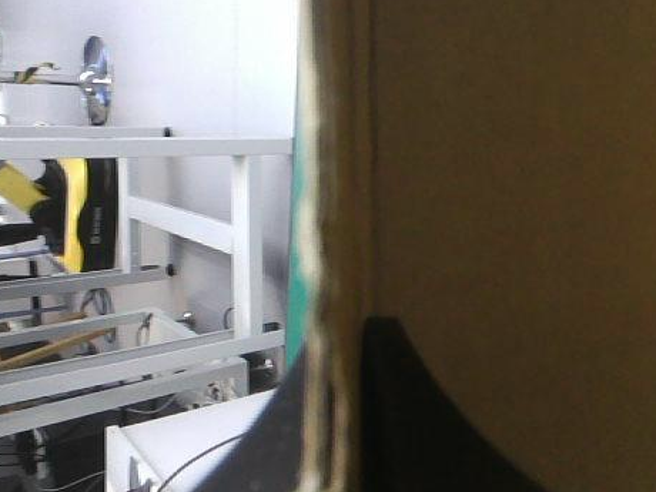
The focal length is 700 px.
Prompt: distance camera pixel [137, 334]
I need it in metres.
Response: 3.30 metres

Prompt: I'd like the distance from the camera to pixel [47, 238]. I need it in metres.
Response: 3.75 metres

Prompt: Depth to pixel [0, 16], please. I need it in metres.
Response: 5.24 metres

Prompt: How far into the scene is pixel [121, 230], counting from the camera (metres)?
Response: 3.49 metres

